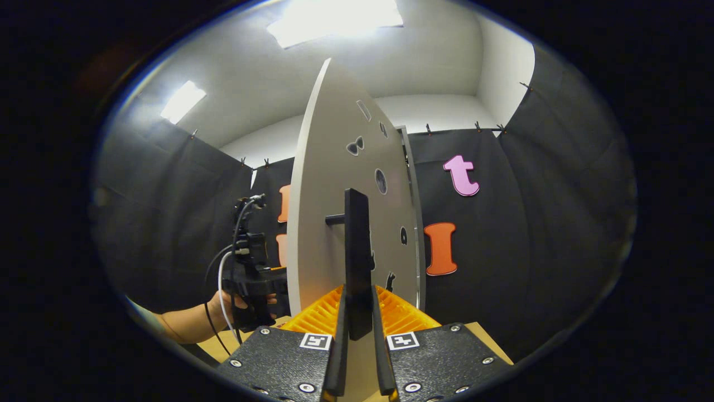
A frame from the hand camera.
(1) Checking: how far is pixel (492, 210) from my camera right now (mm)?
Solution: Pixel (492, 210) sits about 735 millimetres away.
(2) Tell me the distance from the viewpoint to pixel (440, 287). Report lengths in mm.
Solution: Somewhere near 734 millimetres.
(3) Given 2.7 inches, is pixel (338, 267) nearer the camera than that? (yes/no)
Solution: No
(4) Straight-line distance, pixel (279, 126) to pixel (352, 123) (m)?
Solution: About 2.523 metres, straight-line.
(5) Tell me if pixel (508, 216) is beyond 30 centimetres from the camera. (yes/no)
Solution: Yes
